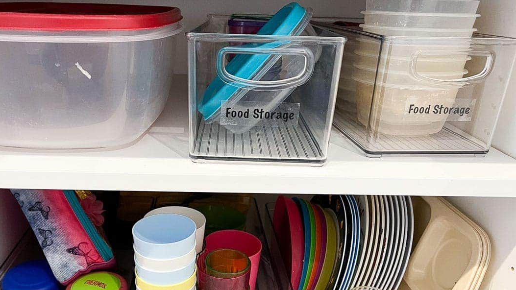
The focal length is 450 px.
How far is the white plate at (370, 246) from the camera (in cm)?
75.0
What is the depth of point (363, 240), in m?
0.76
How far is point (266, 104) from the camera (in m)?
0.57
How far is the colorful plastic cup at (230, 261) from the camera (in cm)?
69.8
